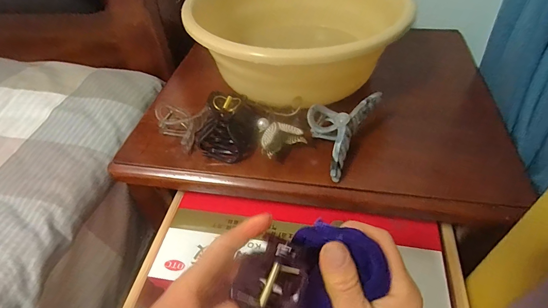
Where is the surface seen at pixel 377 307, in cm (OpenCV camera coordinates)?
(6.5, 9.6, 20.2)

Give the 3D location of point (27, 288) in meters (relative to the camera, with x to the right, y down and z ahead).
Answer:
(-0.267, 0.145, 0.349)

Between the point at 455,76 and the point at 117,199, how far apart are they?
0.546 meters

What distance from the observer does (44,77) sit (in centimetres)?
58.3

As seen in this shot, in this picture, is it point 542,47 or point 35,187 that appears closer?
point 542,47

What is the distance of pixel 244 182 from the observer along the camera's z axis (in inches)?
14.82

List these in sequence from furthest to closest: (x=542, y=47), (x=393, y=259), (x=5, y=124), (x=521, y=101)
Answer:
(x=5, y=124)
(x=521, y=101)
(x=542, y=47)
(x=393, y=259)

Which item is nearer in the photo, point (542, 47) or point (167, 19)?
point (542, 47)

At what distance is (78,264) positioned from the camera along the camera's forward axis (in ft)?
1.361

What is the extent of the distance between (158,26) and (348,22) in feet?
1.089

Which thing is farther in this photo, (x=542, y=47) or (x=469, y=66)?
(x=469, y=66)

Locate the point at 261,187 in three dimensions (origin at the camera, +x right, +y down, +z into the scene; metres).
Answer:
(-0.014, 0.039, 0.375)

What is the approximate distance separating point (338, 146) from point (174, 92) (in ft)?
0.967

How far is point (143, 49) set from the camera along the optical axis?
24.45 inches

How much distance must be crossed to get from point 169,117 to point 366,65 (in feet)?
0.915

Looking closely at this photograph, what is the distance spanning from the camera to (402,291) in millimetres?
206

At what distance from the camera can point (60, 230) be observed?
386mm

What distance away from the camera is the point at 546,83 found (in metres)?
0.334

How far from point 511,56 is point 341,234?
0.371 metres

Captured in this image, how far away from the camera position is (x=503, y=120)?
426 millimetres

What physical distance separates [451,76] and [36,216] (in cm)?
61.1

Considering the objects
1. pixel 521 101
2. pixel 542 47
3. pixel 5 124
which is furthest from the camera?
pixel 5 124

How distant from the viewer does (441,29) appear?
0.614m
